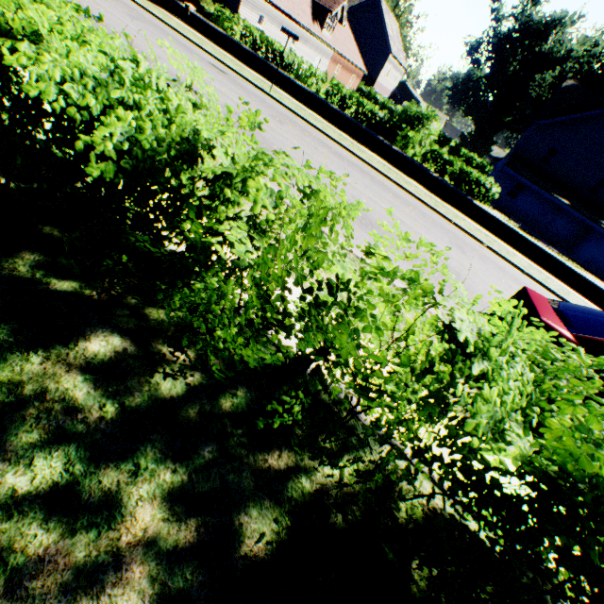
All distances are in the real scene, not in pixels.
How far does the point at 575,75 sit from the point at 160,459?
64.2m

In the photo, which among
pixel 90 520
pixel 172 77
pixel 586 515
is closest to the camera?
pixel 586 515

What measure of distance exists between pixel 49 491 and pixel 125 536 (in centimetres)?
51

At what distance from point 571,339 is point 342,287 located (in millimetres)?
4499

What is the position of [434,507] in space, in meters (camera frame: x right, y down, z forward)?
(1.17, 1.82, 2.68)

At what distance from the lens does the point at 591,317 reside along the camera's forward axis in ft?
15.4

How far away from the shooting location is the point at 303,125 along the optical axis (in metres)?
13.0

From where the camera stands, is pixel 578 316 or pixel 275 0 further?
pixel 275 0

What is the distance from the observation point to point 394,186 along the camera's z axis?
41.5 ft

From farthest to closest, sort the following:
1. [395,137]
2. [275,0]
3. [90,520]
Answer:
[275,0], [395,137], [90,520]

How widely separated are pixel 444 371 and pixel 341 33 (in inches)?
1713

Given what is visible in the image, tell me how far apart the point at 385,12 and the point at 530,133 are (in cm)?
3000

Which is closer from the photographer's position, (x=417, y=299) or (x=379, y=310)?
(x=417, y=299)

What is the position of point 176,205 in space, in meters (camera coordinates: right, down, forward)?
(-0.87, -0.68, 2.11)

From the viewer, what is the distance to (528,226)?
28.3 meters

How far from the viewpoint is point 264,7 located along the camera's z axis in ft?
71.6

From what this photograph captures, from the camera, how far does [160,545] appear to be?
5.80 feet

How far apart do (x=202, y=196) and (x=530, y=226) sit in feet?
123

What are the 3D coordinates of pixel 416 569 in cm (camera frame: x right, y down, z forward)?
(88, 206, 232)

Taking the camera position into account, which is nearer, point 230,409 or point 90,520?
point 90,520

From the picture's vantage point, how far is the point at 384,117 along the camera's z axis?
52.3ft

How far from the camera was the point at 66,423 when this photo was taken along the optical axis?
1.97 metres

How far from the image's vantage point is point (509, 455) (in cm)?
243
